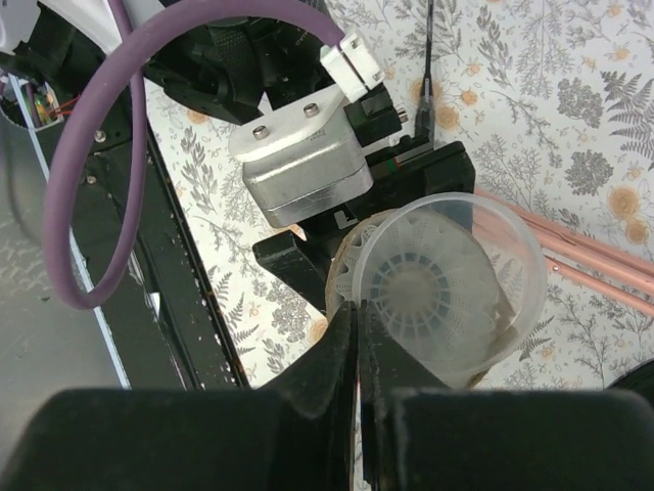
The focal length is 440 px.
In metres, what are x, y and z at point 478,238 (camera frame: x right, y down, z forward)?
(0.056, -0.002, 0.160)

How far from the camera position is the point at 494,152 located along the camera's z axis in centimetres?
54.4

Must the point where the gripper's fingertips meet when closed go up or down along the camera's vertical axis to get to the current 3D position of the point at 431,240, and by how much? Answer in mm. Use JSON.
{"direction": "up", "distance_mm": 22}

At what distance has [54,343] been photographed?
557 millimetres

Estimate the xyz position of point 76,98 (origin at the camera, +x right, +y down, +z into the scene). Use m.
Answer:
(-0.301, -0.177, 0.555)

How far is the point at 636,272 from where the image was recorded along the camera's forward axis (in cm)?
42.9

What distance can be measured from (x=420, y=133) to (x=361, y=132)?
398 millimetres

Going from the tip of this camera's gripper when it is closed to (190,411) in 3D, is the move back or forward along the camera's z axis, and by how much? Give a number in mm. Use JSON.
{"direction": "back", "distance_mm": 115}

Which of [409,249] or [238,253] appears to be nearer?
[409,249]

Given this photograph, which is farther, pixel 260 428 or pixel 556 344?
pixel 556 344

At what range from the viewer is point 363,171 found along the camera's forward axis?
0.521 ft

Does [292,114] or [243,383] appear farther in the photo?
[243,383]

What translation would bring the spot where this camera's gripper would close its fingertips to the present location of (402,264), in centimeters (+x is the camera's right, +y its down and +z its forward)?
(1.6, -1.3, 1.0)

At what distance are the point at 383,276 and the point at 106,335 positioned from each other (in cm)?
50.0

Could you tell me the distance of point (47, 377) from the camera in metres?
0.56

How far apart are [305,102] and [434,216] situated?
0.222ft

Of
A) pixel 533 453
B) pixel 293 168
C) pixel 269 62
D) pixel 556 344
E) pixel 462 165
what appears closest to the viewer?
pixel 533 453

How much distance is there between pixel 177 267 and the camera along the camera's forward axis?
1.822 feet

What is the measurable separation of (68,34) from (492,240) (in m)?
0.49

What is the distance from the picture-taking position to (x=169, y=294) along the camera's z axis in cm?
55.4

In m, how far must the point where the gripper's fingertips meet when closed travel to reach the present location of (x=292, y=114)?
0.08

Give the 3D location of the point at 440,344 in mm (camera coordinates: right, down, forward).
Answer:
(41, 35, 155)

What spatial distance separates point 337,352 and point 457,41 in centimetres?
56.3

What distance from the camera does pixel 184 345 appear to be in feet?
1.81

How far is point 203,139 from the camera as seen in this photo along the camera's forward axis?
1.844 feet

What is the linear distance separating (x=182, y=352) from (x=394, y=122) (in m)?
0.47

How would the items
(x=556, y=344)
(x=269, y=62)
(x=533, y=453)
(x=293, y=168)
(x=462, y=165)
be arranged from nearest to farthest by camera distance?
(x=533, y=453) < (x=293, y=168) < (x=462, y=165) < (x=269, y=62) < (x=556, y=344)
